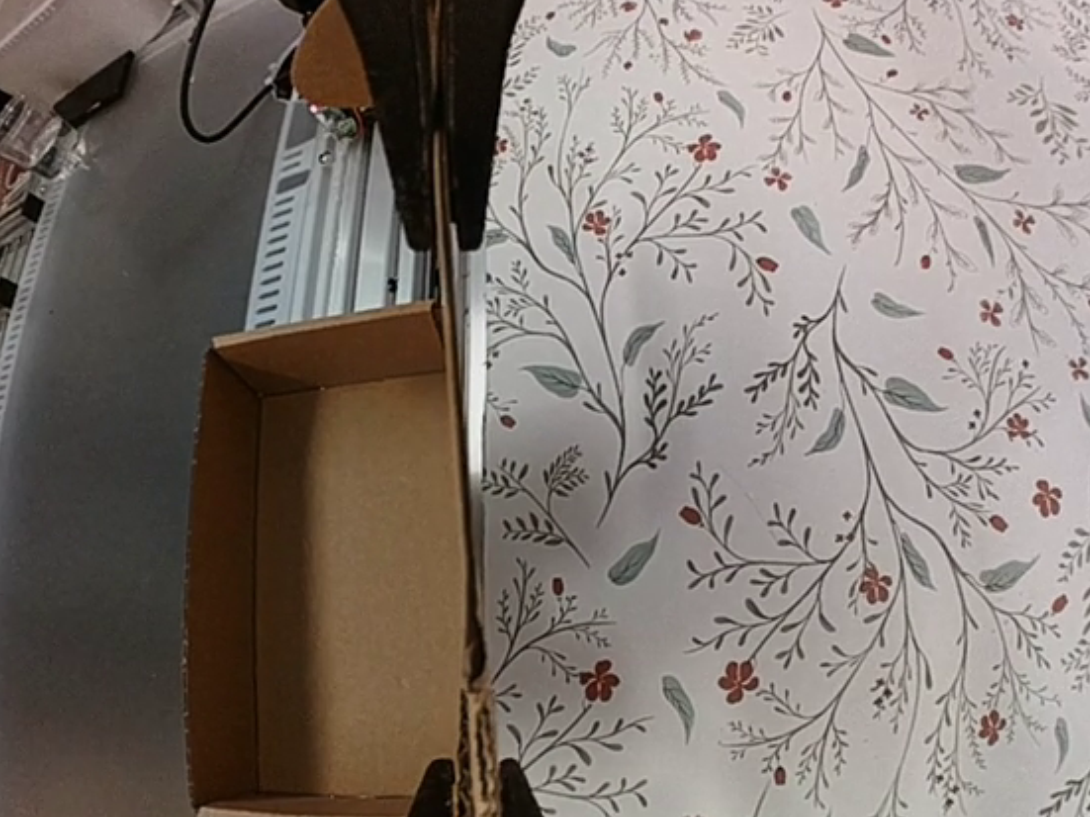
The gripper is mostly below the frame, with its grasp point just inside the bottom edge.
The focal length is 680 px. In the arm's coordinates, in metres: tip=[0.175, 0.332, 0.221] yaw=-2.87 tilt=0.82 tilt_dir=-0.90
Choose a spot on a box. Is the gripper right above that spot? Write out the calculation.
Box: pixel (325, 606)
Going straight down, the gripper lands at: (474, 788)
Offset right in the picture ≈ -0.113 m
Offset up in the picture ≈ 0.039 m
Picture right, in the arm's axes = (cos(yaw), sin(yaw)) = (cos(-2.87), sin(-2.87)) = (-0.963, -0.268)
Picture up, in the arm's axes = (-sin(yaw), cos(yaw)) = (0.268, -0.963)
Move = offset right · picture right + offset up · picture up = -0.113 · (-0.963, -0.268) + 0.039 · (0.268, -0.963) = (0.119, -0.007) m
New position = tip + move = (0.175, 0.332) + (0.119, -0.007) = (0.294, 0.325) m
Distance to move = √(0.119² + (-0.007)²) = 0.119 m
Lined up (within 0.02 m)? 0.119 ≥ 0.02, so no
